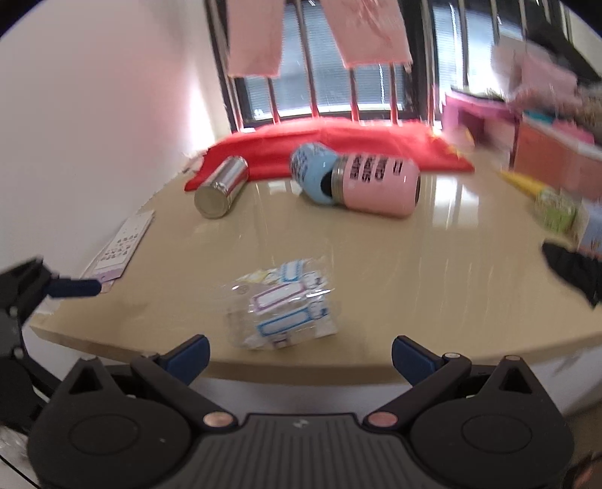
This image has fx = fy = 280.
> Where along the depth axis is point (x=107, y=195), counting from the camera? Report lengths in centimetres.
46
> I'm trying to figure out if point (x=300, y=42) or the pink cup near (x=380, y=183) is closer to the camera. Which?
pink cup near (x=380, y=183)
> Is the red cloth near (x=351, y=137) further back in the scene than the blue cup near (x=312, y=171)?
yes
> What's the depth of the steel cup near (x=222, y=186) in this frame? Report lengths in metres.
0.42
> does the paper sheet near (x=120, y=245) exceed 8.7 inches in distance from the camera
yes
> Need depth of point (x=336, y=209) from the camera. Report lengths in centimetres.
41
